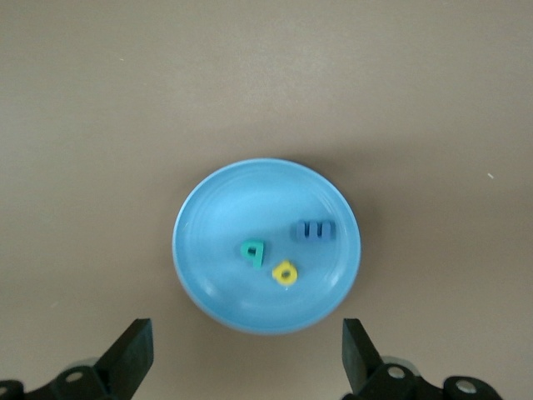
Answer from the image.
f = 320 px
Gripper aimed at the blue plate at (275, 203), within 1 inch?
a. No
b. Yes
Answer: a.
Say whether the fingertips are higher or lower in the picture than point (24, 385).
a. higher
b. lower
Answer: a.
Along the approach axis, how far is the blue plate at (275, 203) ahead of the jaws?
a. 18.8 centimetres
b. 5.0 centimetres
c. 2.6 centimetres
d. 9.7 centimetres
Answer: a.
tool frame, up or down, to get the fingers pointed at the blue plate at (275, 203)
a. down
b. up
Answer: b.
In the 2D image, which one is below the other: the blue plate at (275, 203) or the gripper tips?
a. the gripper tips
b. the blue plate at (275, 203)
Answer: a.
